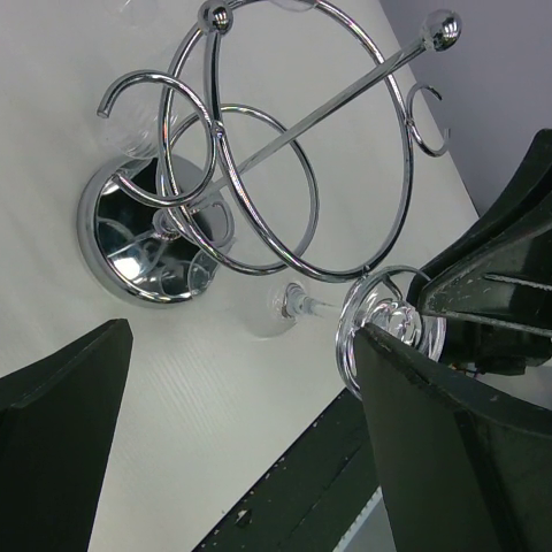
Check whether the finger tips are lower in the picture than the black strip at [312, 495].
No.
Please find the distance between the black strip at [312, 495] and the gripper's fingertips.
39 cm in a straight line.
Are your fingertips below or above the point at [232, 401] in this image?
In the image, the fingertips are above the point at [232, 401].
